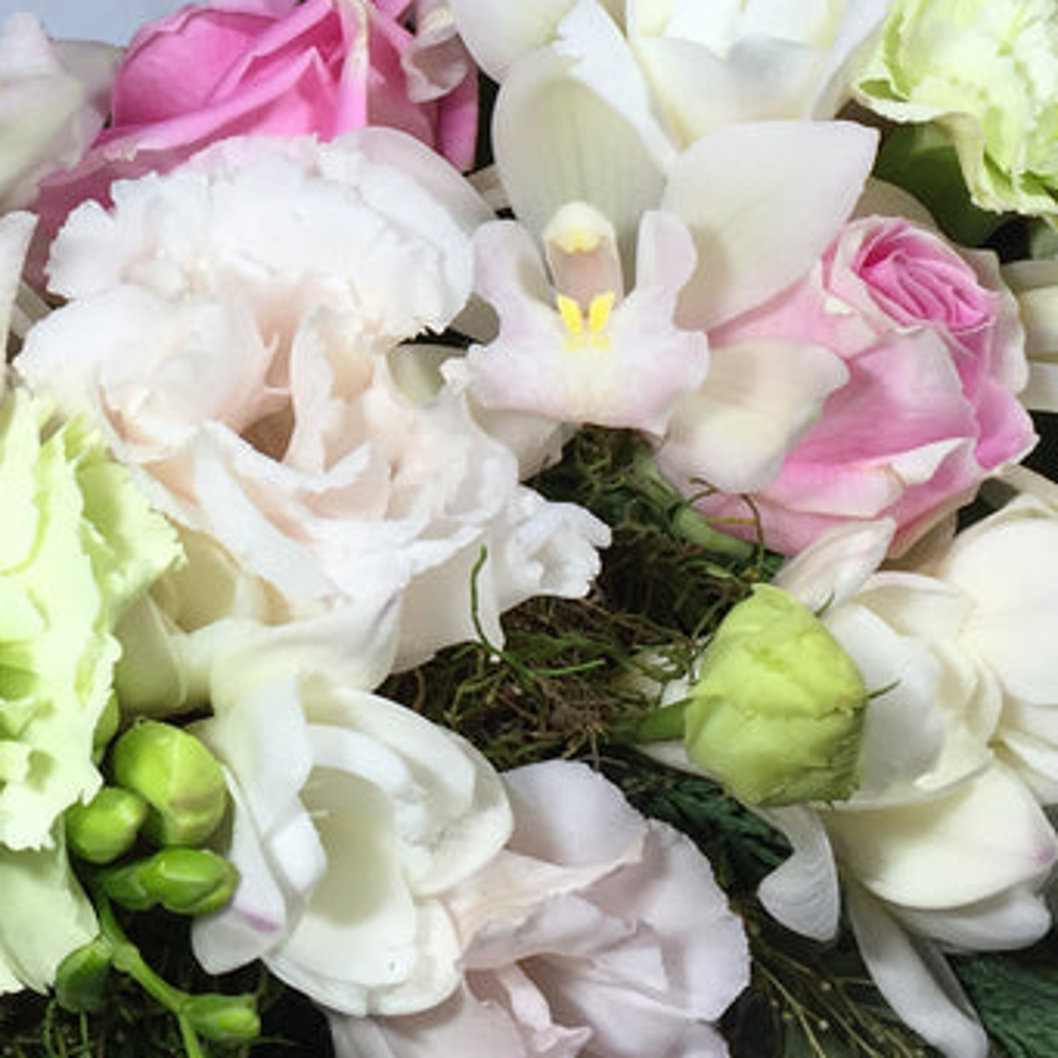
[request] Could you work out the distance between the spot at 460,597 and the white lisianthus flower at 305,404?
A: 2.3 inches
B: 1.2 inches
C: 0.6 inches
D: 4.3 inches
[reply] B
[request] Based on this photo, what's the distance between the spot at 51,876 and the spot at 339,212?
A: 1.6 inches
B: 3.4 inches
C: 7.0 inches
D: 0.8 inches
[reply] B
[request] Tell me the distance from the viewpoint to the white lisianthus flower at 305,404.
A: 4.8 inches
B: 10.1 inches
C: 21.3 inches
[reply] C
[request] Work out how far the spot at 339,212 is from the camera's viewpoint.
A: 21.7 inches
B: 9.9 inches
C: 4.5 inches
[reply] A
